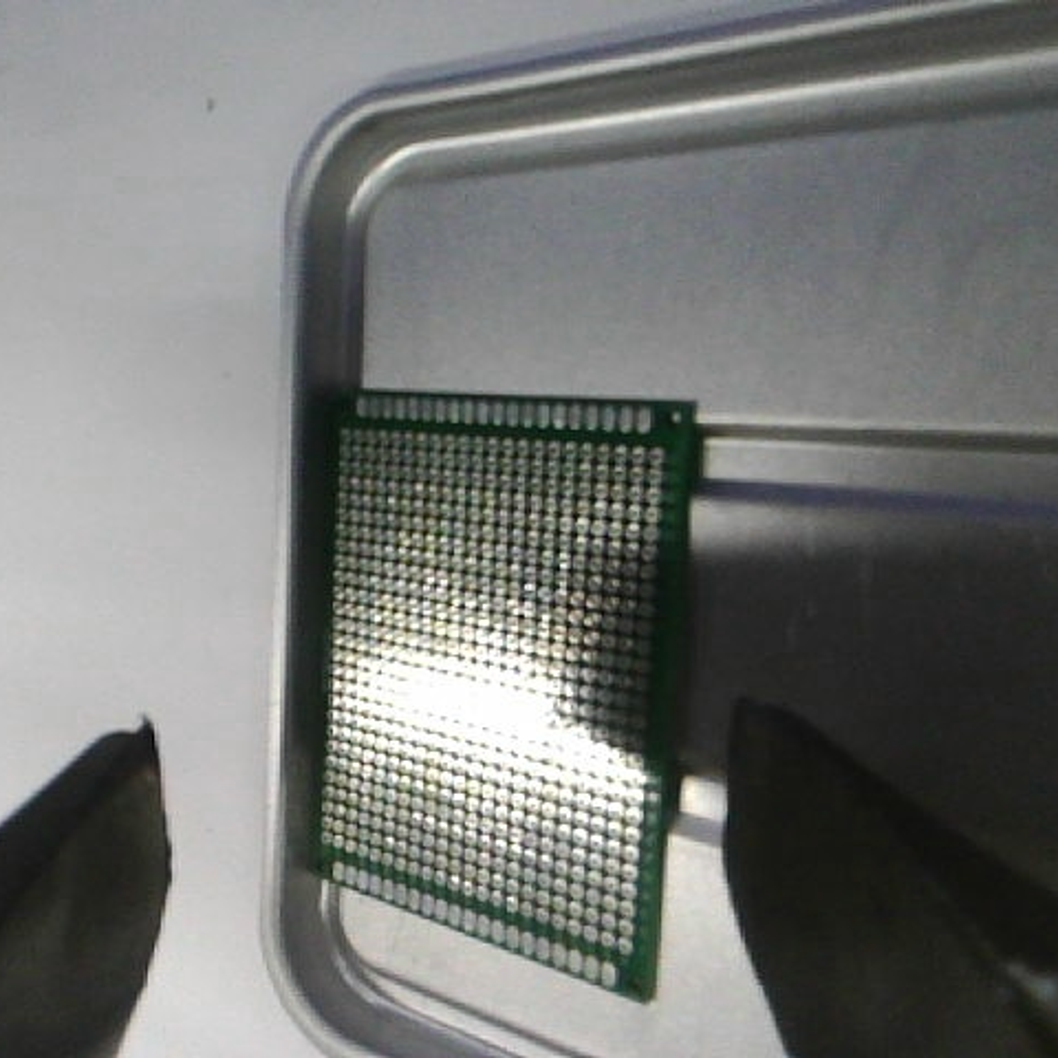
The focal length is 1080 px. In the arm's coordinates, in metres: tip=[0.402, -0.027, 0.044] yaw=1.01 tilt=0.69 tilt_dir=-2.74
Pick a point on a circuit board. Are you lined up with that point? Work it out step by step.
Circuit board: pixel (510, 534)
Where the gripper would land if it went straight down: (604, 740)
Offset right in the image ≈ -0.014 m
Offset up in the image ≈ 0.028 m
Image right, in the arm's axes = (cos(yaw), sin(yaw)) = (cos(1.01), sin(1.01)) = (0.532, 0.847)
Image up, in the arm's axes = (-sin(yaw), cos(yaw)) = (-0.847, 0.532)
Move = offset right * image right + offset up * image up = -0.014 * (0.532, 0.847) + 0.028 * (-0.847, 0.532) = (-0.031, 0.003) m
Target = tip + move = (0.402, -0.027) + (-0.031, 0.003) = (0.371, -0.024) m
Length of the move = sqrt((-0.031)^2 + 0.003^2) = 0.031 m
Lined up (within 0.02 m)? 0.031 >= 0.02, so no
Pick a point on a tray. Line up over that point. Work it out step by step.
Tray: pixel (843, 230)
Where the gripper would land if it went straight down: (604, 740)
Offset right in the image ≈ 0.033 m
Offset up in the image ≈ 0.063 m
Image right, in the arm's axes = (cos(yaw), sin(yaw)) = (cos(1.01), sin(1.01)) = (0.532, 0.847)
Image up, in the arm's axes = (-sin(yaw), cos(yaw)) = (-0.847, 0.532)
Move = offset right * image right + offset up * image up = 0.033 * (0.532, 0.847) + 0.063 * (-0.847, 0.532) = (-0.036, 0.061) m
Target = tip + move = (0.402, -0.027) + (-0.036, 0.061) = (0.366, 0.034) m
Length of the move = sqrt((-0.036)^2 + 0.061^2) = 0.071 m
Lined up already (within 0.02 m)? 0.071 >= 0.02, so no
